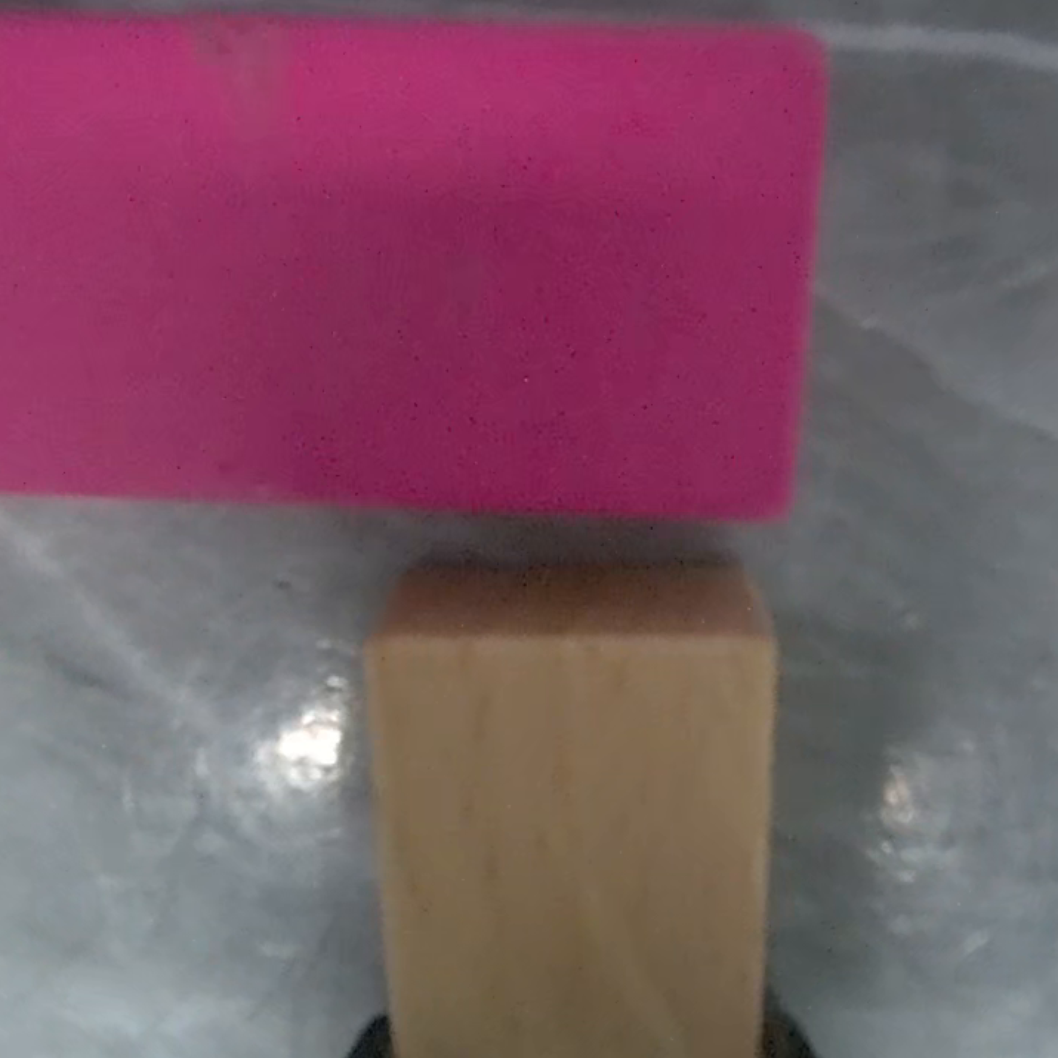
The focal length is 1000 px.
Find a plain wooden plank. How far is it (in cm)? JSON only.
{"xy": [568, 696], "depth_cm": 7.1}
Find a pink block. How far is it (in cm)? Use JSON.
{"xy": [410, 264], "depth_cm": 6.4}
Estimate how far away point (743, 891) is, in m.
0.07
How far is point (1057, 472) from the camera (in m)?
0.08
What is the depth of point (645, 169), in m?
0.06
